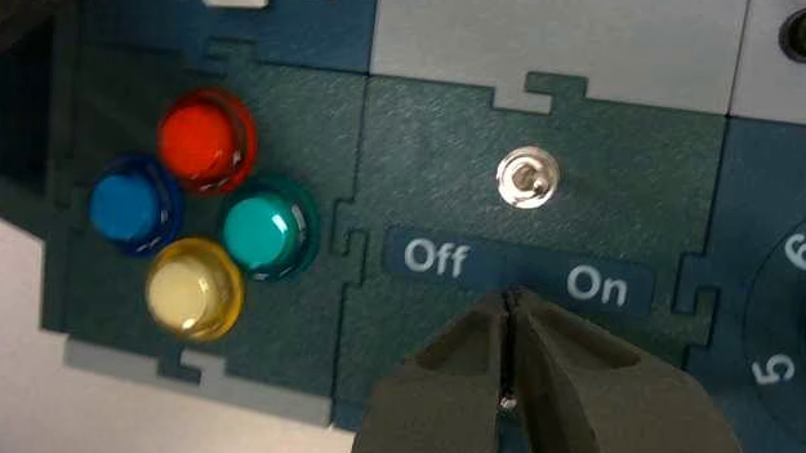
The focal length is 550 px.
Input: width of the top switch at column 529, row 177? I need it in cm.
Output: 1.8
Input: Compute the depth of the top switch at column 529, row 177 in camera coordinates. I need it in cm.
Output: 15.3
